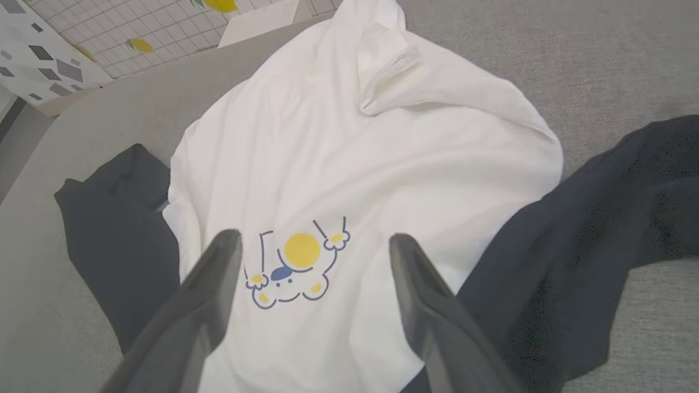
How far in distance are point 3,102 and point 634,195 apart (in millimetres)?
2298

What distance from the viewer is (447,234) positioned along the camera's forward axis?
22.8 cm

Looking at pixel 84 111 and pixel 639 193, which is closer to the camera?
pixel 639 193

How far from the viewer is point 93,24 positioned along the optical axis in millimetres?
1015

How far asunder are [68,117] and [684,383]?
0.74 m

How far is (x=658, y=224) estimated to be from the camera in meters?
0.18

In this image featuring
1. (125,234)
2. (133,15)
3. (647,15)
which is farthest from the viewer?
(133,15)

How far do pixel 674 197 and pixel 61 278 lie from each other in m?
0.47

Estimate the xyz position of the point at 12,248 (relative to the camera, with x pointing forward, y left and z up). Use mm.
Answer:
(417, 419, -65)

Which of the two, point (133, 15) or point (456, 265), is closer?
point (456, 265)

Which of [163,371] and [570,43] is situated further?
[570,43]

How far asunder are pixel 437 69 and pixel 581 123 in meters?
0.10

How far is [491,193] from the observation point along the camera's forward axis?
0.762 ft

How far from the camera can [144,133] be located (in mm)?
411

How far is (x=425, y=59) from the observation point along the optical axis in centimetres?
29.0

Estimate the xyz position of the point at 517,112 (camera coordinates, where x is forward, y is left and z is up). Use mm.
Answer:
(249, -103, 52)

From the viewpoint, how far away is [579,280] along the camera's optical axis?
187mm

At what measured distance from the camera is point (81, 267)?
335 millimetres

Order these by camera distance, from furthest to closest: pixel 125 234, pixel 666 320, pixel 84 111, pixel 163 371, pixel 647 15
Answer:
pixel 84 111 → pixel 125 234 → pixel 647 15 → pixel 666 320 → pixel 163 371

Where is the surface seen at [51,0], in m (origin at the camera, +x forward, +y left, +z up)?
(0.951, 0.826, 0.551)

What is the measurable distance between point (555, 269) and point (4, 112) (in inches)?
89.12

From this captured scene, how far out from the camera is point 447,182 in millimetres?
243

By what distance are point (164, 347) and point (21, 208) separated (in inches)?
22.45
